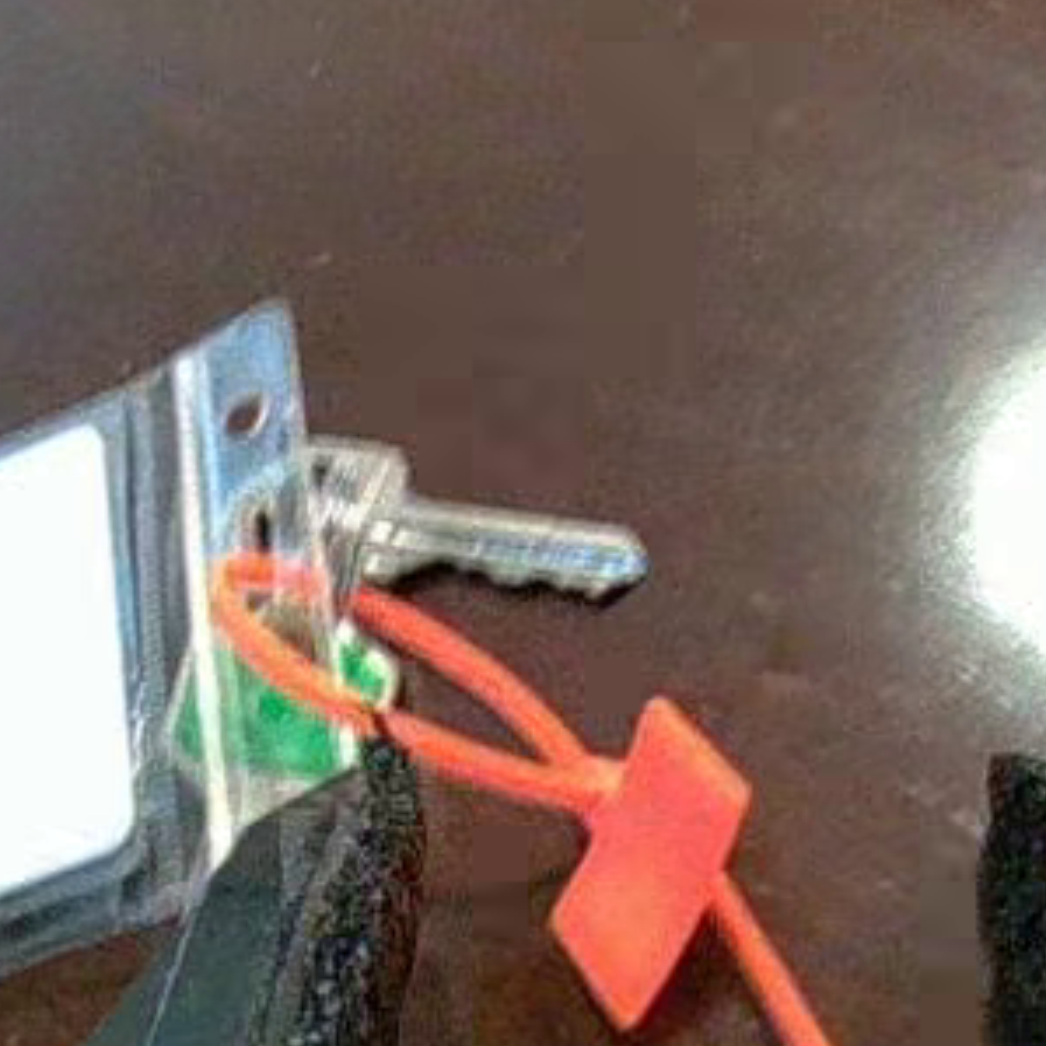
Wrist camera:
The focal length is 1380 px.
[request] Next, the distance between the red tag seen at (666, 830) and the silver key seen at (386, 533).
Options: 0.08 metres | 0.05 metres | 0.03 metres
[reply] 0.05 metres
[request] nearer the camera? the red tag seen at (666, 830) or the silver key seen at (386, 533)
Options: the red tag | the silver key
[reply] the red tag
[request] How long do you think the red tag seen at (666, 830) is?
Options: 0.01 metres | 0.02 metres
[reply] 0.02 metres
